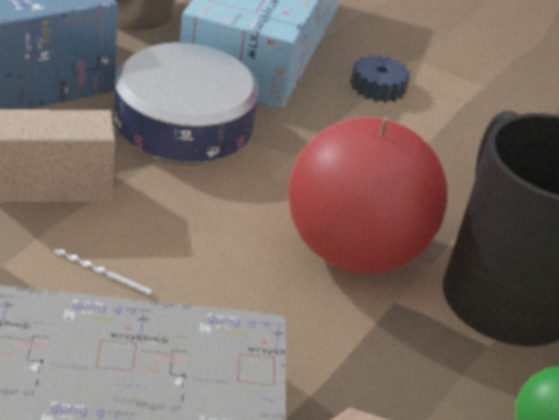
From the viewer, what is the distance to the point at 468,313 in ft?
1.836

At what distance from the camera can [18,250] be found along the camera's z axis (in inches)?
22.06

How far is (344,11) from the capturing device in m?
0.807

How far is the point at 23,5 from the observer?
63.1 cm

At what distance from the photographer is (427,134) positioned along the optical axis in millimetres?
695

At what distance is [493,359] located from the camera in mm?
547

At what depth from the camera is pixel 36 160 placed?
574mm

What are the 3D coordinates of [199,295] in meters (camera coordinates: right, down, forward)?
(-0.041, 0.044, 0.553)

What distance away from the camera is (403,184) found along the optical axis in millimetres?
536

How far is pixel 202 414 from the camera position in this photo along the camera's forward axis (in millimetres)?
448

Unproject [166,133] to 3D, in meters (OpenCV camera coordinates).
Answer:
(-0.064, -0.043, 0.619)
